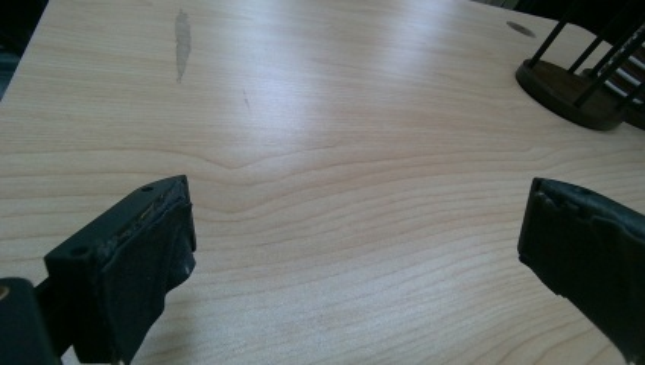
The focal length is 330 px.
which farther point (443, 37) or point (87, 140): Point (443, 37).
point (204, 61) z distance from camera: 8.1 in.
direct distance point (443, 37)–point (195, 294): 14.5 in.
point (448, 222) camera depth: 6.6 in.
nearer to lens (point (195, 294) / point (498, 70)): Point (195, 294).
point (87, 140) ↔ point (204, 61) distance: 3.6 in.
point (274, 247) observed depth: 5.2 in.
